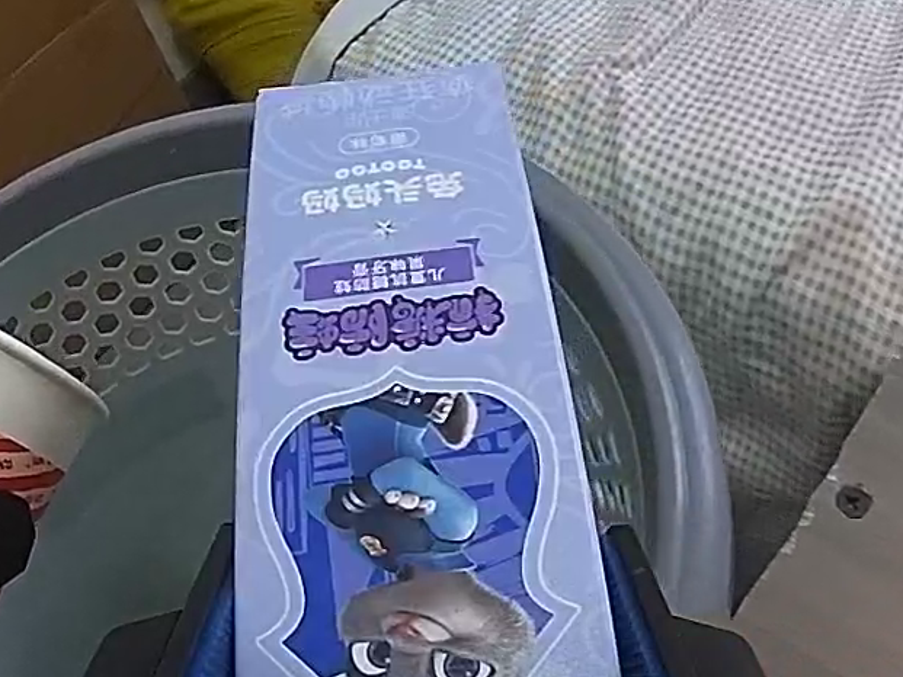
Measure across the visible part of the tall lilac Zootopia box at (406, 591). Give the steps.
Real size ≈ 4.2 cm
Edge pixels: (237, 611), (601, 570)
Size in the image = √((601 - 237)² + (611 - 570)²) = 366 px
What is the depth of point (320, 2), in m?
1.134
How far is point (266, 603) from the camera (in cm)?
10.0
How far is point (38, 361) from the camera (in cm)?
16.8
